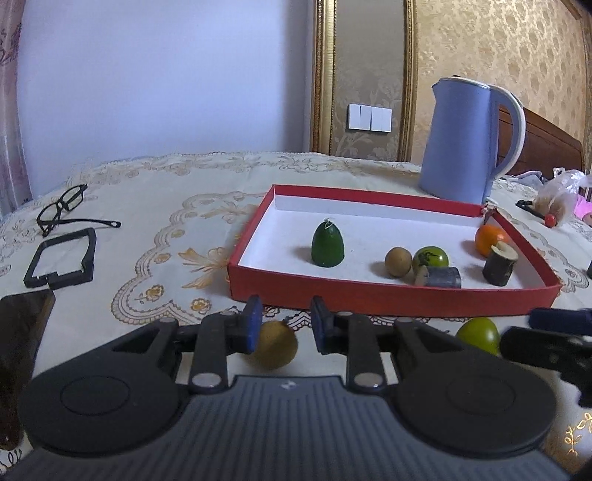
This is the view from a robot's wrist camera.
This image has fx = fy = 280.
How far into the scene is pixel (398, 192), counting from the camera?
0.456 m from the camera.

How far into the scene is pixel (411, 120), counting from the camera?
0.911 m from the camera.

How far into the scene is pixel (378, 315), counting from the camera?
0.192 m from the camera.

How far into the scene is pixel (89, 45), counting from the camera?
0.628 m from the camera.

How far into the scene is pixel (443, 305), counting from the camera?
0.179 m from the camera.

